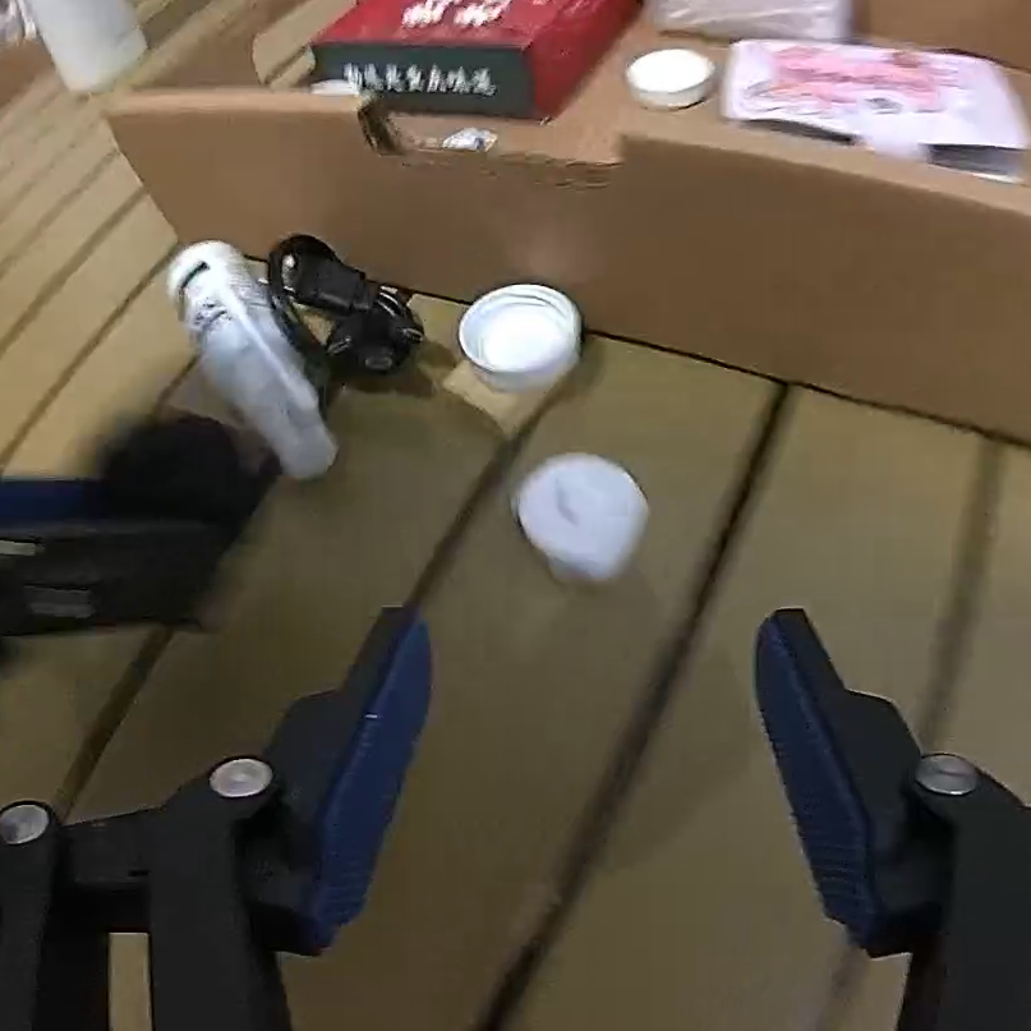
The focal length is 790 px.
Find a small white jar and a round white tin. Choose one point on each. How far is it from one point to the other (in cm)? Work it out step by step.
Small white jar: at (581, 514), depth ≈ 17.1 cm
Round white tin: at (520, 335), depth ≈ 19.1 cm
Offset in the image plane ≈ 4.4 cm
Depth offset = 19.1 − 17.1 = 2.0 cm
Distance = √(offset in the image plane² + depth offset²) = √(4.4² + 2.0²) = 4.8 cm
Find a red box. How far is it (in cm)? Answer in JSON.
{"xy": [479, 22], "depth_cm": 27.1}
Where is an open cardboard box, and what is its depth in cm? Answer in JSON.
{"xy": [862, 284], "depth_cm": 16.0}
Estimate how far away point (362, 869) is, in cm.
7.7
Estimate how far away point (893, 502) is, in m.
0.176
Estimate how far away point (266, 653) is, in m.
0.169
